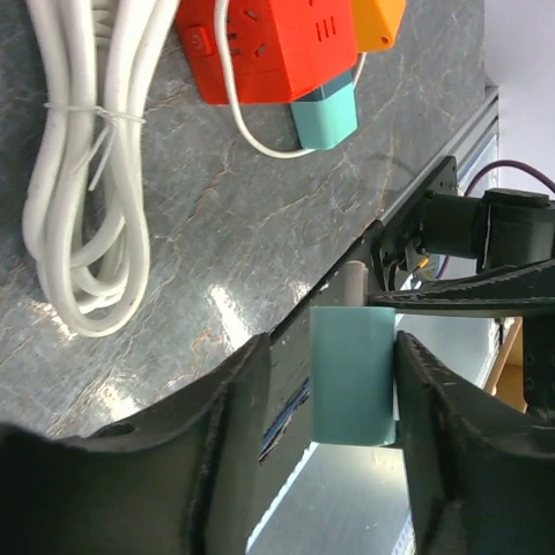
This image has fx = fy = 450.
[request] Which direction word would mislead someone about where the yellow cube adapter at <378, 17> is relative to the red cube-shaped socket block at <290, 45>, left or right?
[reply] left
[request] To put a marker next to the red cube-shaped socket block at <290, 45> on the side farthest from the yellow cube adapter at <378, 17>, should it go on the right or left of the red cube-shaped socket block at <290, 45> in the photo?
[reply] left
